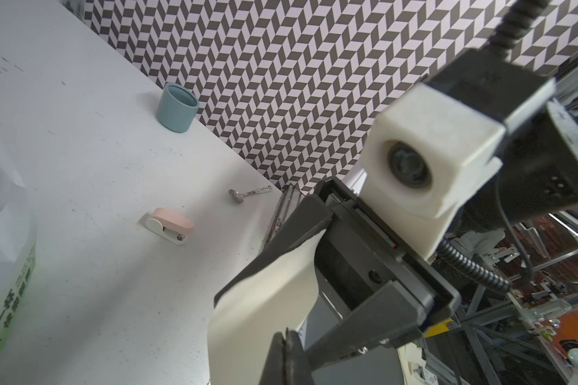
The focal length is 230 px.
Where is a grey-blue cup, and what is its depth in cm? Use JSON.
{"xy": [179, 101], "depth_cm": 49.0}
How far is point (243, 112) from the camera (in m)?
0.67
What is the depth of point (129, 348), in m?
0.26
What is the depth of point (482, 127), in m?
0.07
